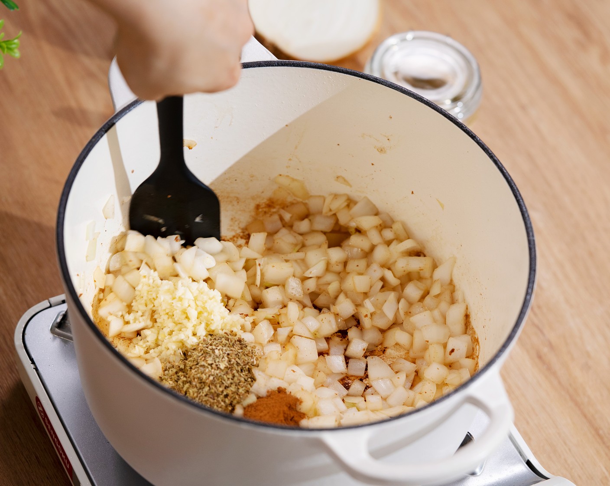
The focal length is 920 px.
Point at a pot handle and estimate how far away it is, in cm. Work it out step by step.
Position in the image: (128, 96)
Edges: (110, 90), (267, 49)
Size in pixels = √((267 - 110)² + (90 - 49)²) = 162 px
Physical size ≈ 8.7 cm
Depth = focal length · physical size / size in pixels = 920 · 8.7 / 162 = 49.4 cm
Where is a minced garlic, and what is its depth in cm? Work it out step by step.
Position in the image: (176, 316)
Edges: (125, 322), (240, 316)
Size in pixels = √((240 - 125)² + (322 - 316)²) = 115 px
Physical size ≈ 6.4 cm
Depth = focal length · physical size / size in pixels = 920 · 6.4 / 115 = 51.2 cm
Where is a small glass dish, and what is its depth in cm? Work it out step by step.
Position in the image: (430, 70)
Edges: (379, 45), (481, 94)
Size in pixels = √((481 - 379)² + (94 - 45)²) = 113 px
Physical size ≈ 8.3 cm
Depth = focal length · physical size / size in pixels = 920 · 8.3 / 113 = 67.6 cm
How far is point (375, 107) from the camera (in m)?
0.52
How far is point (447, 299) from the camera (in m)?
0.55
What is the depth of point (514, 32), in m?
0.75
